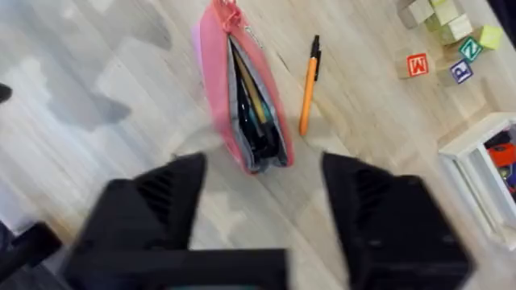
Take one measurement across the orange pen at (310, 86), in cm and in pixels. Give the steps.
Actual size ≈ 14.6 cm
Edge pixels: (303, 135), (318, 35)
Size in the image = √((318 - 303)² + (135 - 35)²) = 101 px
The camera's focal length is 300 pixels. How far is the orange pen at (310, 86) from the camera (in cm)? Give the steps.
Distance from the camera = focal length · actual size / size in the image = 300 · 14.6 / 101 = 43.4 cm
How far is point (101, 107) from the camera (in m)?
0.407
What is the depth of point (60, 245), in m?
0.418
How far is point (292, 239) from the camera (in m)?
0.456
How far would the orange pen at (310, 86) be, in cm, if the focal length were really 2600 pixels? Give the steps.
Distance from the camera = focal length · actual size / size in the image = 2600 · 14.6 / 101 = 375.8 cm
